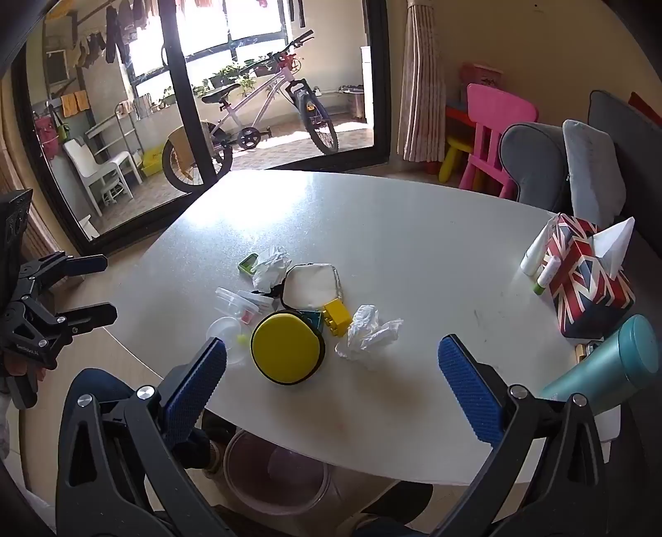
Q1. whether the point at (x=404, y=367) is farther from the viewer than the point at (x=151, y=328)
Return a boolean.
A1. false

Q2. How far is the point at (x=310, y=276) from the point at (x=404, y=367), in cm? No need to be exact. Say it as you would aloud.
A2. seventeen centimetres

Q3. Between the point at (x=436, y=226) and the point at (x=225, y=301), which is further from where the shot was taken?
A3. the point at (x=436, y=226)

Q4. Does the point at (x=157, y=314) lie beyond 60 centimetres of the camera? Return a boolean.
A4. false

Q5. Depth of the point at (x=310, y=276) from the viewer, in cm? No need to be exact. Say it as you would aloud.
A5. thirty-four centimetres

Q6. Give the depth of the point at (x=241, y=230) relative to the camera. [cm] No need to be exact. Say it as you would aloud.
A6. forty-six centimetres

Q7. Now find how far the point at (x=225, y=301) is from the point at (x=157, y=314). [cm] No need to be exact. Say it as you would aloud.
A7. thirteen centimetres

